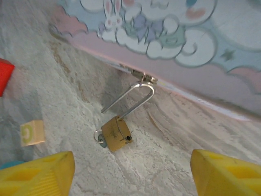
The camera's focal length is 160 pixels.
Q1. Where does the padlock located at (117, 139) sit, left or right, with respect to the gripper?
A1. left

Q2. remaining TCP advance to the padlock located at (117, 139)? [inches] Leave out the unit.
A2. 2.1

